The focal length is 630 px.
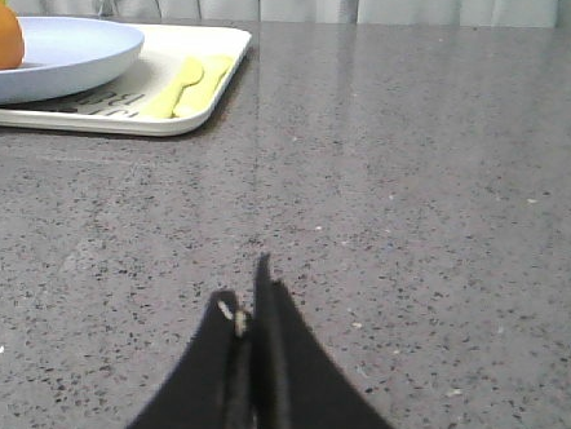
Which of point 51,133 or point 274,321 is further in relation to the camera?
point 51,133

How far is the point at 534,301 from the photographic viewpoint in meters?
0.275

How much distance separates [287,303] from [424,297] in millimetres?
178

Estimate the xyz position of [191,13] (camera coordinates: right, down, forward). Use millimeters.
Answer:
(-113, -242, 746)

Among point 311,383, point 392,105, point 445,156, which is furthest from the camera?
point 392,105

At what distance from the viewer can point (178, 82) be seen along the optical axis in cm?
50.1

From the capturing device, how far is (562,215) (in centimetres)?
34.0

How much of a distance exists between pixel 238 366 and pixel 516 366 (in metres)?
0.179

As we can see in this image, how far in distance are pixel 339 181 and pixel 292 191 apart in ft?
0.100

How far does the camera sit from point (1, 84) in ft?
1.290

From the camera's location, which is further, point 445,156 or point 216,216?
point 445,156

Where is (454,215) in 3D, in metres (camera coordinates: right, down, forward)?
(0.086, 0.000, 0.336)

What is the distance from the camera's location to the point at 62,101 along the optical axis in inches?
17.95

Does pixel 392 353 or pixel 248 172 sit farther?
pixel 248 172

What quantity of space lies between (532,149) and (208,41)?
1.107 feet

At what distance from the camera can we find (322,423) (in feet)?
0.244

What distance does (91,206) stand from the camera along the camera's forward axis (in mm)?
330

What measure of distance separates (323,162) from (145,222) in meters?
0.122

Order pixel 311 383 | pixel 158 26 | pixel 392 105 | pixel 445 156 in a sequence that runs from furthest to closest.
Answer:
pixel 158 26
pixel 392 105
pixel 445 156
pixel 311 383

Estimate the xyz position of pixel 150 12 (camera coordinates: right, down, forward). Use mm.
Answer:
(-163, -244, 745)

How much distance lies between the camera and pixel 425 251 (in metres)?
0.304

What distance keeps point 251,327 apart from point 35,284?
0.656 feet

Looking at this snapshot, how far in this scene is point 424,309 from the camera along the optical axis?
26.7cm
